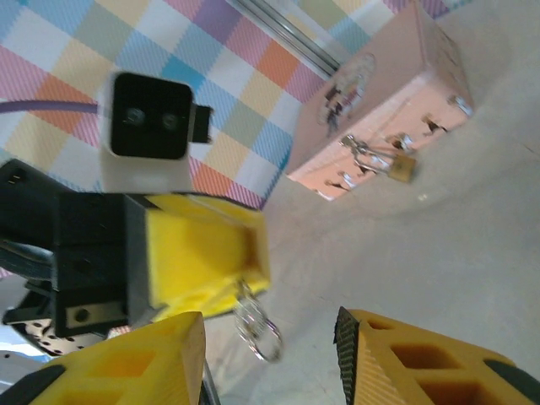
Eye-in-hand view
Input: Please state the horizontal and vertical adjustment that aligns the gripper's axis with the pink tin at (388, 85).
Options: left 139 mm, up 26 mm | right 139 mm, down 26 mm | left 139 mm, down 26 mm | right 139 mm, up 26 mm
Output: right 139 mm, up 26 mm
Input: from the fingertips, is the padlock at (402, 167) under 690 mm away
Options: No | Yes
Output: Yes
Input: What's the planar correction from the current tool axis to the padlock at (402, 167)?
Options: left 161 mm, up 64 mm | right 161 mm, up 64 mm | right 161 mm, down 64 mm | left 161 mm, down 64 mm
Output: right 161 mm, down 64 mm
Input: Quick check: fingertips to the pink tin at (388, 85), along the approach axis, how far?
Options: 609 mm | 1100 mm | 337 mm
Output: 337 mm
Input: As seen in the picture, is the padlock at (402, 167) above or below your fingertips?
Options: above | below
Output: above
